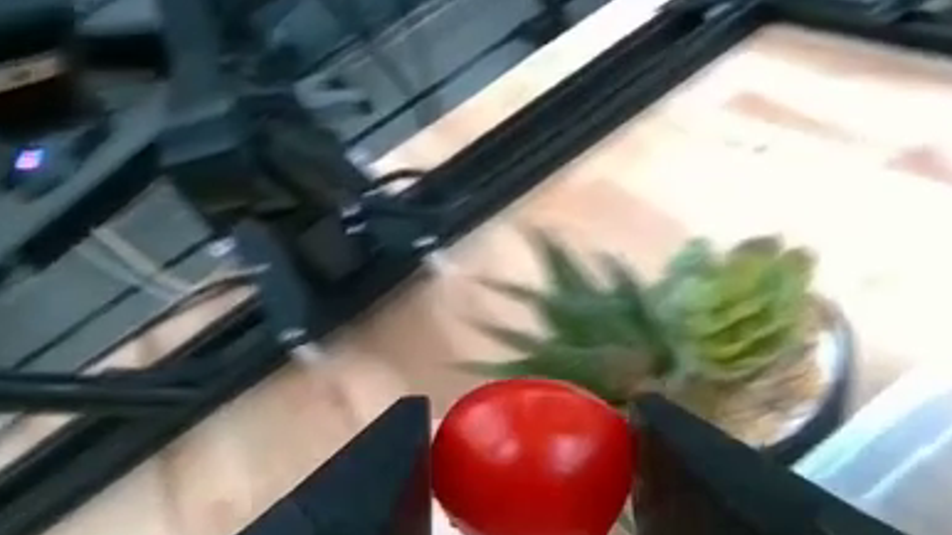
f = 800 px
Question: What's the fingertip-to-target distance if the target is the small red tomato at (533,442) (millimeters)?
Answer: 13

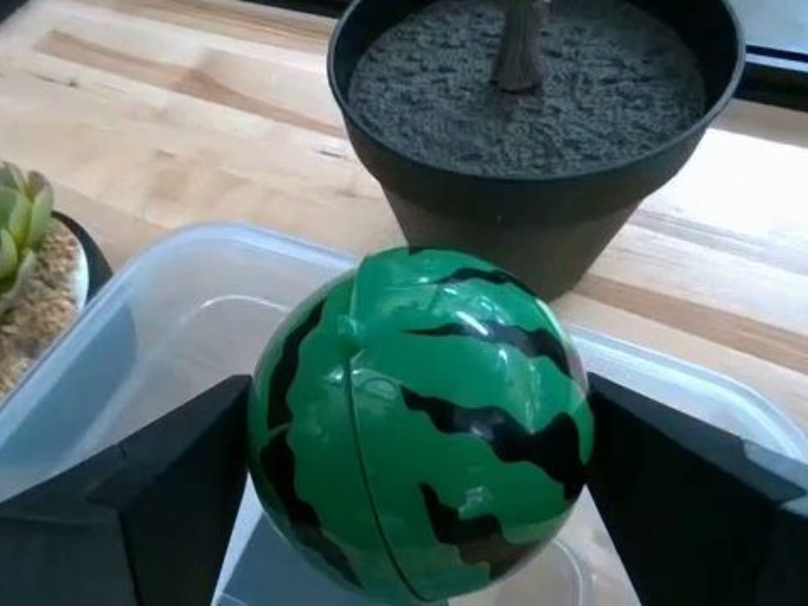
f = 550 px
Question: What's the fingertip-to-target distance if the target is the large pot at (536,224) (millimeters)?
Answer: 72

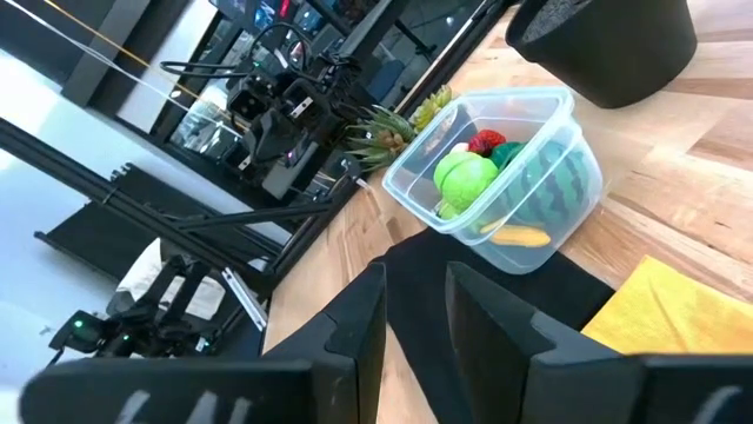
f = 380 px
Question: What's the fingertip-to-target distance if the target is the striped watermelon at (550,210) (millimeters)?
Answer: 173

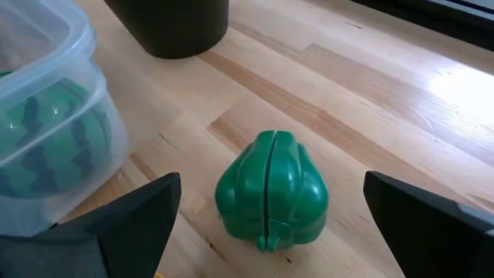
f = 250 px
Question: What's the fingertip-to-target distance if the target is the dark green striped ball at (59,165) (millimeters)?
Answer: 96

